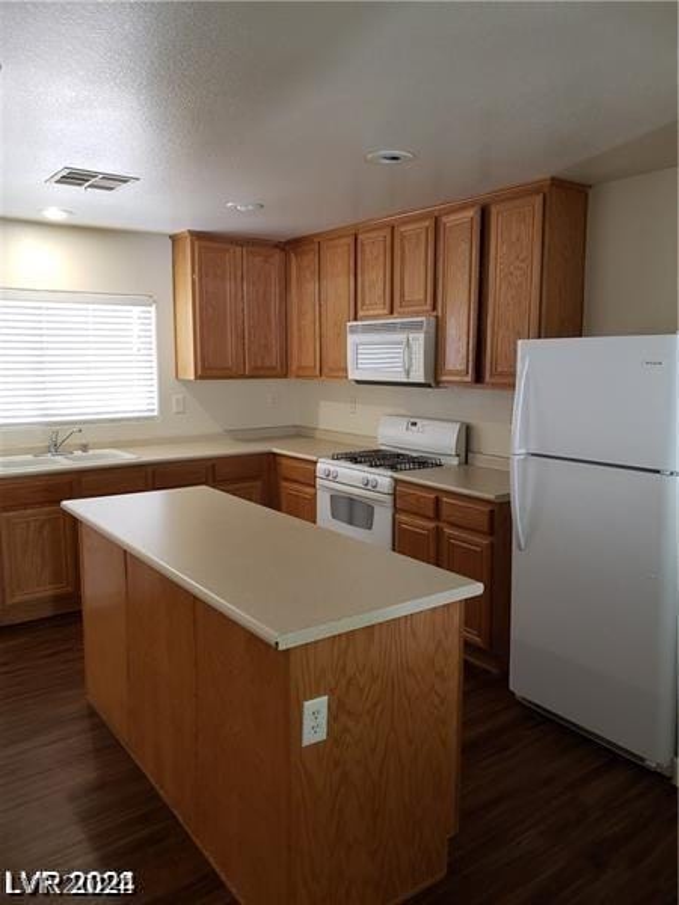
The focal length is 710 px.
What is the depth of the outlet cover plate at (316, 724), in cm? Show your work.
Endpoints: (315, 697), (314, 744)
True span ≈ 11.7 cm
Span in the image = √((315 − 314)² + (744 − 697)²) = 47 px
Depth = focal length × true span / span in the image = 710 × 11.7 / 47 = 176.7 cm
